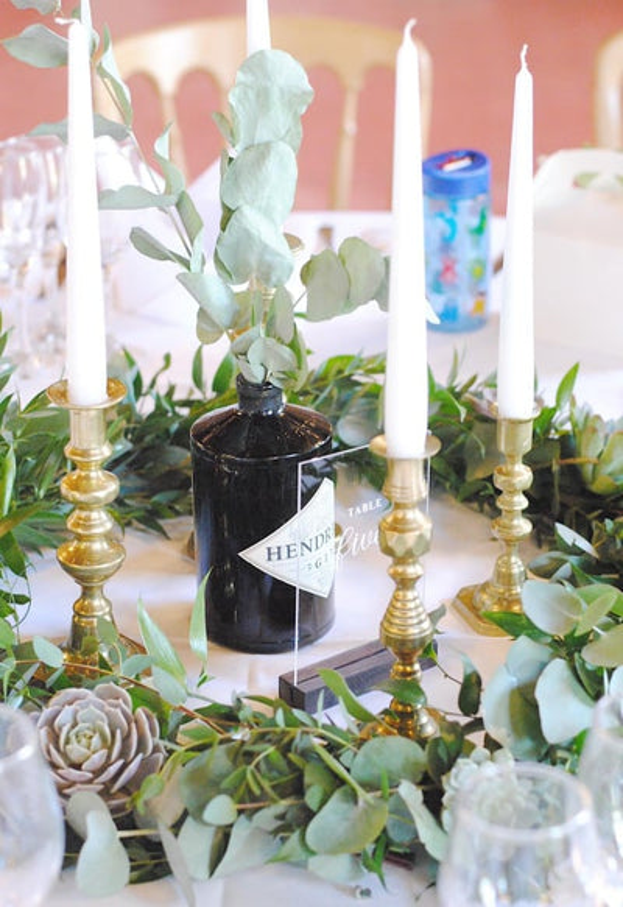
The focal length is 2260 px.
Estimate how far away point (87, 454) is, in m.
1.381
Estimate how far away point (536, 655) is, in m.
1.311
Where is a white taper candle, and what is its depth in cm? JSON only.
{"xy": [407, 271], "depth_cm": 122.9}
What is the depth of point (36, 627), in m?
1.574
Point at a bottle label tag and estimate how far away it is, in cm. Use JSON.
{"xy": [302, 546], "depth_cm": 145.3}
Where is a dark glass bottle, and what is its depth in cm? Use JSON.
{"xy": [249, 515], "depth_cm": 148.5}
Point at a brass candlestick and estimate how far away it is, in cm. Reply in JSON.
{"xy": [405, 577], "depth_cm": 130.2}
